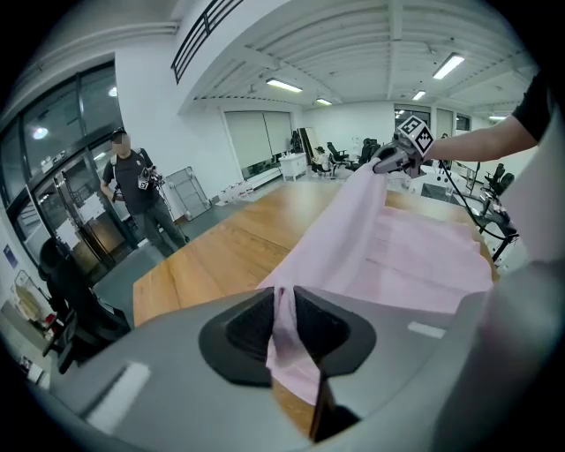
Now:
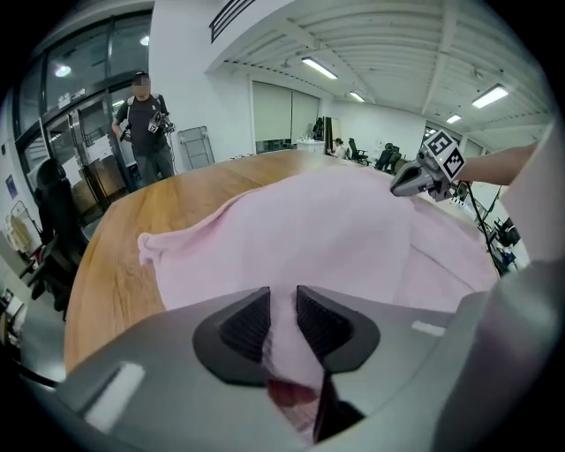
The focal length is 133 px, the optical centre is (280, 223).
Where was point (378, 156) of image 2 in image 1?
[358, 153]
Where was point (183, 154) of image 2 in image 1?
[175, 199]
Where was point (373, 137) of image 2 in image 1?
[349, 134]
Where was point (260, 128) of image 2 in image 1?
[242, 155]
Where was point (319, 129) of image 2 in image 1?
[296, 141]
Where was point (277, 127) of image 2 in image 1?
[257, 150]
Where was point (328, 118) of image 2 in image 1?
[302, 129]
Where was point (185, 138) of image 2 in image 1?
[174, 182]
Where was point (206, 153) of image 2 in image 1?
[196, 192]
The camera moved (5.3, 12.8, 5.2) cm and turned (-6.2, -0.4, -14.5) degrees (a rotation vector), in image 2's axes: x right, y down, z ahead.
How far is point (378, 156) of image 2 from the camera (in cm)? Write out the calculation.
Same point in image 1: (358, 153)
Lens distortion: too large to triangulate
Depth by eye ≈ 442.5 cm
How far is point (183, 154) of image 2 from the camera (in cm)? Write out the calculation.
Same point in image 1: (175, 199)
Lens distortion: too large to triangulate
Depth by eye ≈ 232.1 cm
